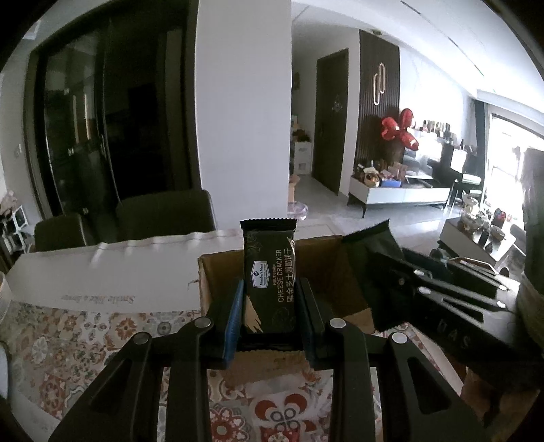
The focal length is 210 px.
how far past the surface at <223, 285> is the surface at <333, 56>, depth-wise 1.74 m
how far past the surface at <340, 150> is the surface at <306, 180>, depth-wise 0.80 m
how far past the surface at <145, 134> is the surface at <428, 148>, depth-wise 1.13 m
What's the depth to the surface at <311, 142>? 3.27 m
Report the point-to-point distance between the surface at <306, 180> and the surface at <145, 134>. 2.65 m
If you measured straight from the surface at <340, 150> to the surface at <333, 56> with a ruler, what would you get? 1.44 m
